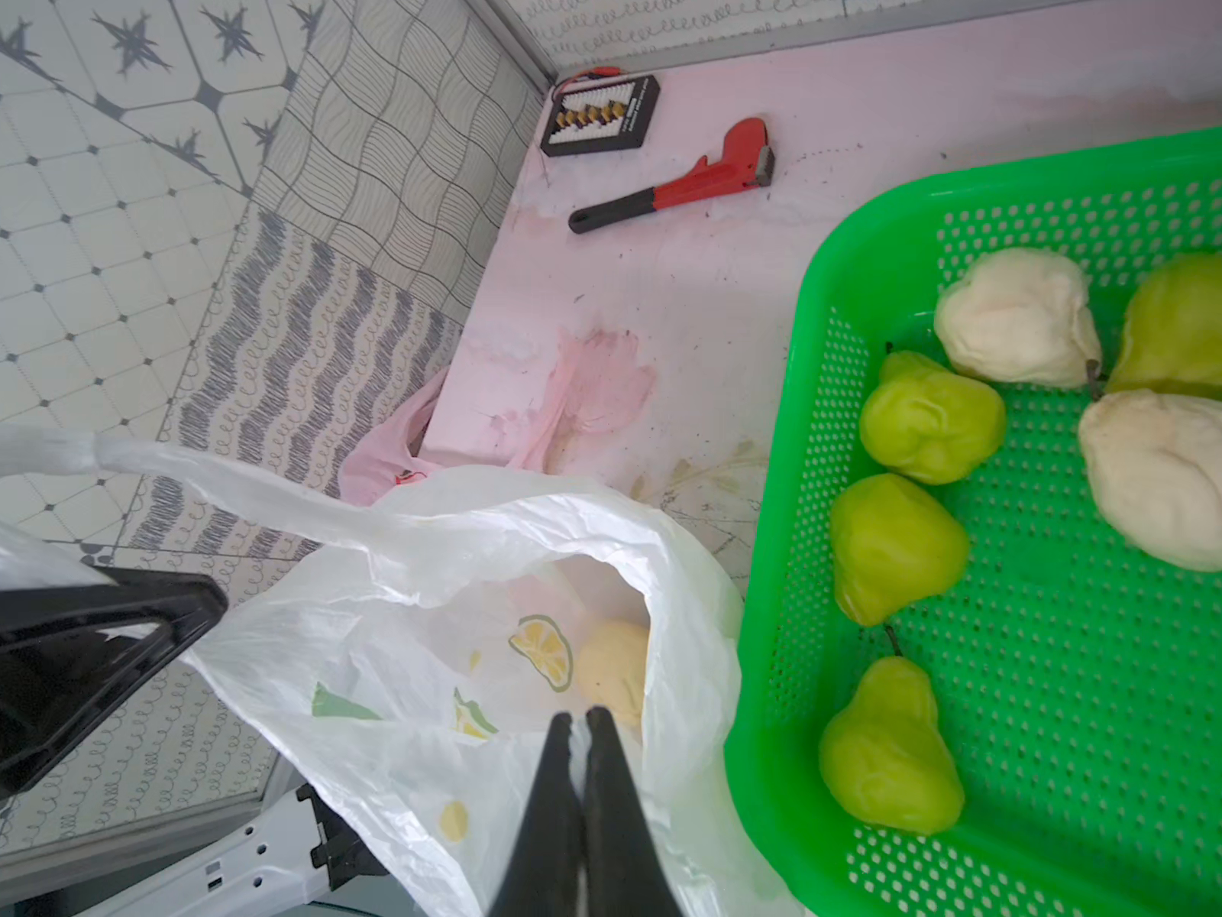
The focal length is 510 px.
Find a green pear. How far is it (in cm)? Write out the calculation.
Location: (887, 766)
Edge pixels: (821, 773), (940, 736)
Span in the image = √((940 - 821)² + (773 - 736)²) = 125 px
Physical span ≈ 6.8 cm
Distance from the camera = focal length · physical span / span in the image = 510 · 6.8 / 125 = 27.7 cm
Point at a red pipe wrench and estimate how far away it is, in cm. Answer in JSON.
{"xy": [745, 166], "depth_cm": 45.6}
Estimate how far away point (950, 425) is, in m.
0.289
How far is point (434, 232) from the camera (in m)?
0.669
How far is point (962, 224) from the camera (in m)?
0.303
